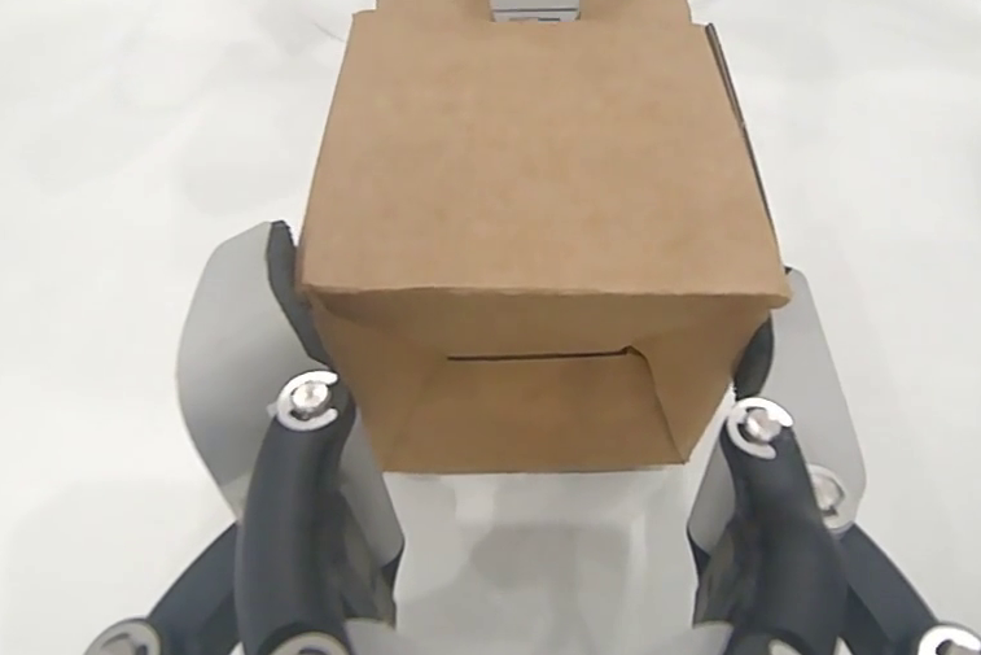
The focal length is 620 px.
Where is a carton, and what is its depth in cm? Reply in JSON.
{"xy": [528, 186], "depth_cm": 11.5}
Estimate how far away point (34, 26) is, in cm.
24.6
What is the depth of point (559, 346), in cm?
11.5
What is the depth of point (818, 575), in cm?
6.9
